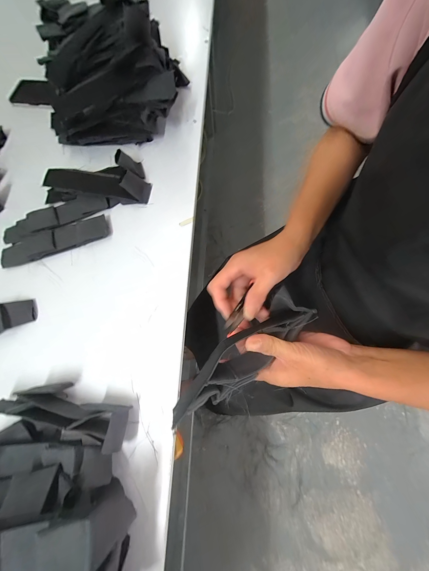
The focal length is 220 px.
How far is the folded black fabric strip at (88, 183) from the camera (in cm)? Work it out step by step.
Edges: (48, 170), (151, 190)
Real span: about 19.7 cm
Apparent span = sqrt((151 - 48)^2 + (190 - 170)^2) = 105 px
Distance from the camera = focal length * real span / apparent span = 220 * 19.7 / 105 = 41.3 cm
